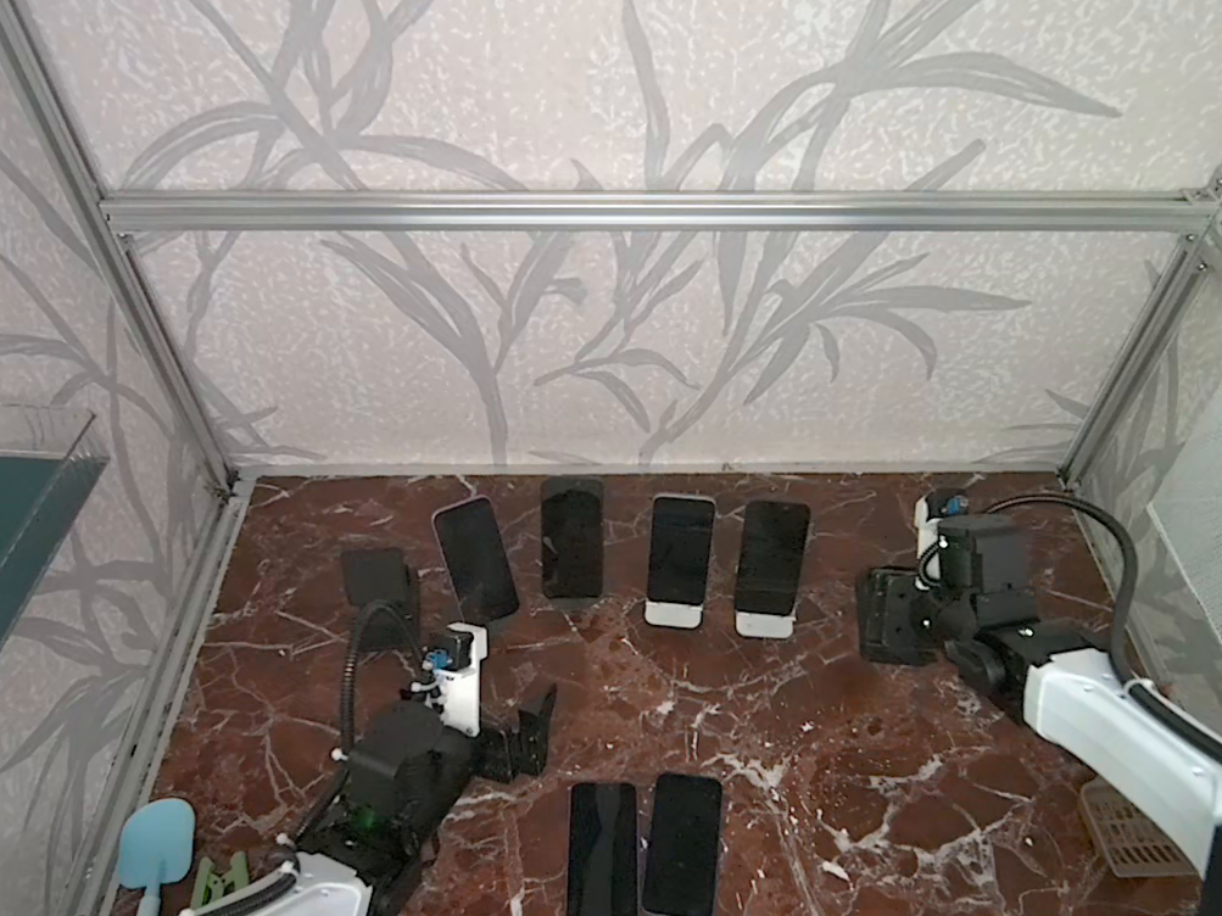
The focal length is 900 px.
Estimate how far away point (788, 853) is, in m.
0.91
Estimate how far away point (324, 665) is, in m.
1.06
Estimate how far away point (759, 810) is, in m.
0.93
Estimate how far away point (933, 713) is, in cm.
100.7
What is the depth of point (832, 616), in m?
1.10
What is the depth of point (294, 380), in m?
1.17
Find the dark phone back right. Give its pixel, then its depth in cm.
(769, 595), 105.1 cm
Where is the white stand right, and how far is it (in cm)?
(749, 624), 107.5 cm
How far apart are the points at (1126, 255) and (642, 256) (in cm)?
56.1
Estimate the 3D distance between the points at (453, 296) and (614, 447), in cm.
31.3
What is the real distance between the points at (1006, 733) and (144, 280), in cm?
110.7
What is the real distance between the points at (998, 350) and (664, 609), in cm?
55.1
